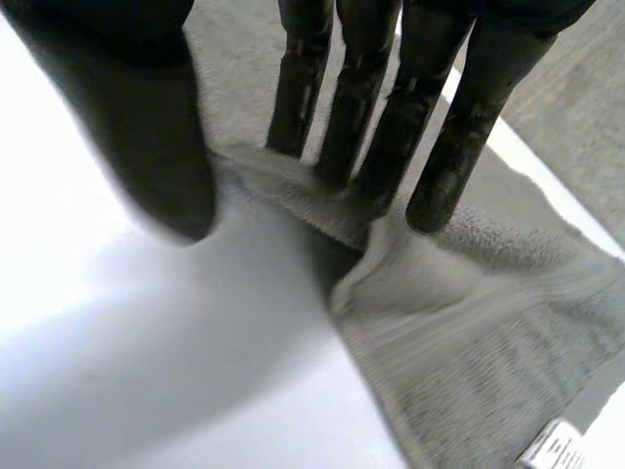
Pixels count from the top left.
The surface at (611, 211) is at a depth of 55.0 cm.
The surface at (534, 82) appears at a camera distance of 60.1 cm.
The camera is separated from the surface at (618, 134) by 53.5 cm.
The camera sees the surface at (546, 116) at a depth of 59.5 cm.
A straight line from the surface at (546, 116) to the surface at (611, 211) would be 17.1 cm long.
